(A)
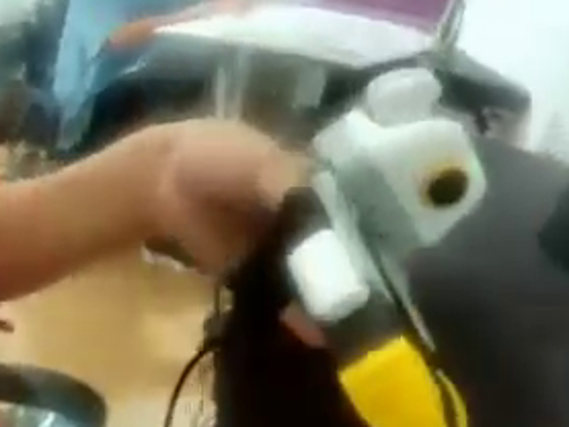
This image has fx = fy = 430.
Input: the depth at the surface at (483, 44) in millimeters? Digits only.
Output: 1621
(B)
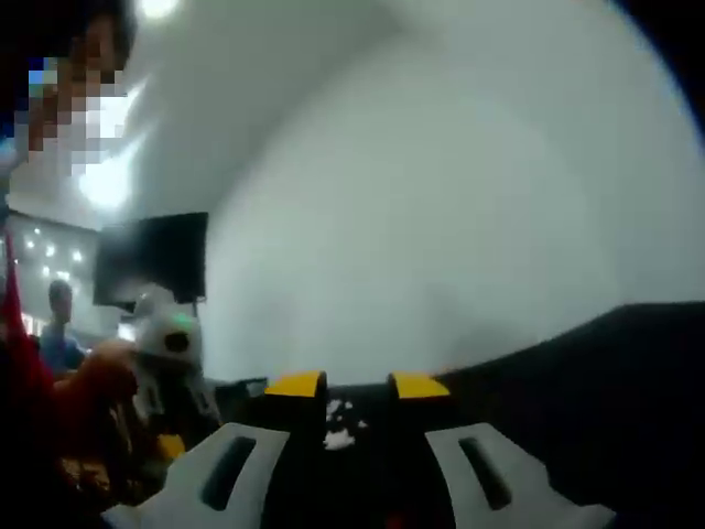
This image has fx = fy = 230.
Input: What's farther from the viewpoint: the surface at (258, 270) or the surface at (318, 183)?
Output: surface at (258, 270)
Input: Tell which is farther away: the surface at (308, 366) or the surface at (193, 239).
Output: surface at (308, 366)
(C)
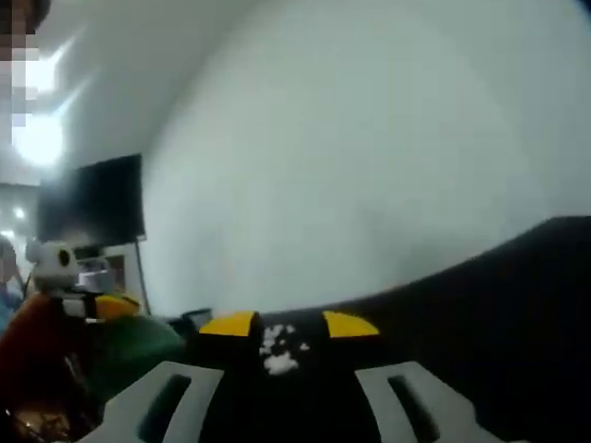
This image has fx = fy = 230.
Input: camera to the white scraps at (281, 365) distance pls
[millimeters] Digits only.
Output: 260
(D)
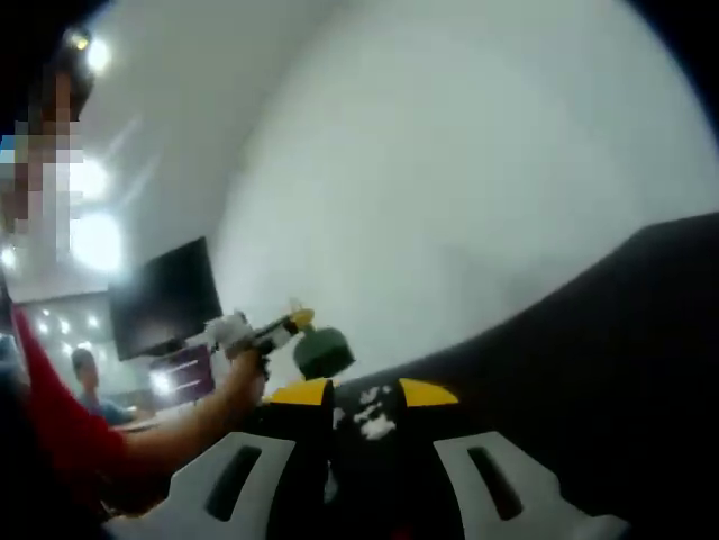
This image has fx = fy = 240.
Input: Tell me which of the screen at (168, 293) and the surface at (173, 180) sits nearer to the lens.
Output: screen at (168, 293)
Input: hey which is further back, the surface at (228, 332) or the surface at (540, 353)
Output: surface at (228, 332)
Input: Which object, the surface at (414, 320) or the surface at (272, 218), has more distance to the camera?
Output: surface at (272, 218)
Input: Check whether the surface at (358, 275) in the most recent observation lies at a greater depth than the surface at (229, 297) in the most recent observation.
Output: No.
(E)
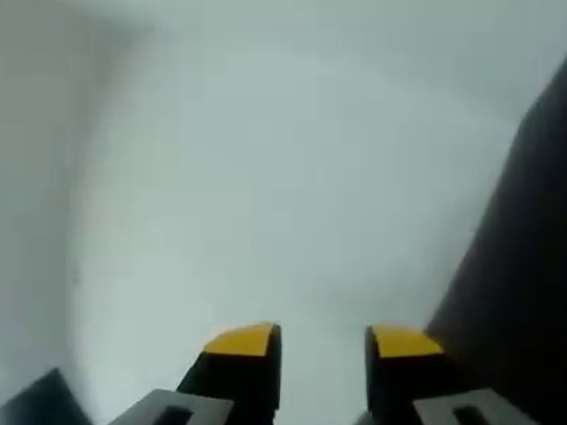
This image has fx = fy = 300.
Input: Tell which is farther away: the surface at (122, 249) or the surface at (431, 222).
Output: surface at (122, 249)
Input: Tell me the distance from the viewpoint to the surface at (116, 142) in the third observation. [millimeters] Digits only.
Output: 1385
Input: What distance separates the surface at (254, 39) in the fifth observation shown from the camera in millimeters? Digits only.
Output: 661
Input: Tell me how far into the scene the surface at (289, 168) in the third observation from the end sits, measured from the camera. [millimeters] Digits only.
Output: 809
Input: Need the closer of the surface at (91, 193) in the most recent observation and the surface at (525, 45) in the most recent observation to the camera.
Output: surface at (525, 45) in the most recent observation
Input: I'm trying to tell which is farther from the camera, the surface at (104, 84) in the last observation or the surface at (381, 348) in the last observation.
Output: surface at (104, 84) in the last observation
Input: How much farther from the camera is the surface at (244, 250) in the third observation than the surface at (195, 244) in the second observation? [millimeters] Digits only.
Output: 223
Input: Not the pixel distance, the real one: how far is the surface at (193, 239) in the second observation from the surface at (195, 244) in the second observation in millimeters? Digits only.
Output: 24
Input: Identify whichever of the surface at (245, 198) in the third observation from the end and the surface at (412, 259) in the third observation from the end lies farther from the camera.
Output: surface at (245, 198) in the third observation from the end
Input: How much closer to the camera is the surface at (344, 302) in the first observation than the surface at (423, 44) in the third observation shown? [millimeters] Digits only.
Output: 311
